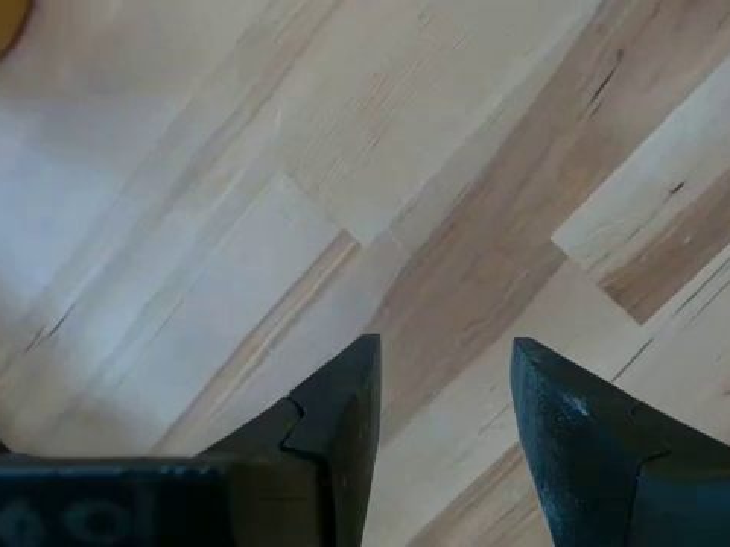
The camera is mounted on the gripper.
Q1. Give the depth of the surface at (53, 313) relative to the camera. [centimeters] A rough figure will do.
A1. 22 cm.

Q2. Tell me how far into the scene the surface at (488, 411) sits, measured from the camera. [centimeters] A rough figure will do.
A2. 18 cm.

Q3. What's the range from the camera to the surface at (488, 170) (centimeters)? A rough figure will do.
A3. 17 cm.

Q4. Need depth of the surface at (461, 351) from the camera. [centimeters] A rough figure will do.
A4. 18 cm.

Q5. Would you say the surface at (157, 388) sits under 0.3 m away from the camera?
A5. Yes.

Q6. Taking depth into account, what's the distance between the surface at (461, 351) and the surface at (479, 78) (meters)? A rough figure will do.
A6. 0.10 m.

